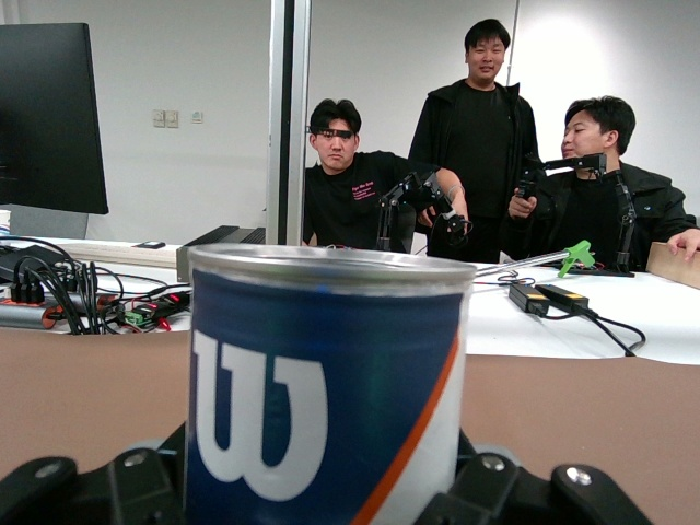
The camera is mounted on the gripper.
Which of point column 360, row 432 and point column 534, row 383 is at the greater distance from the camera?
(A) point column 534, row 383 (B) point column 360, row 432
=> A
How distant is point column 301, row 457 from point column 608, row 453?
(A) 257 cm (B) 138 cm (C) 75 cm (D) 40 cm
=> D
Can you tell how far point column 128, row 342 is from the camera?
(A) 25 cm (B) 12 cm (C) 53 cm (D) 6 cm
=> C
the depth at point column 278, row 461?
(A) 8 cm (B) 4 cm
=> A
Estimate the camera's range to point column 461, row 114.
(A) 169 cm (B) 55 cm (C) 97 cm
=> A
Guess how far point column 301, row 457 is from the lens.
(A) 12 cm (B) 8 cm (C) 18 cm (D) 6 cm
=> B
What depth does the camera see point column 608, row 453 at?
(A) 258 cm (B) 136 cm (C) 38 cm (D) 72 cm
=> C
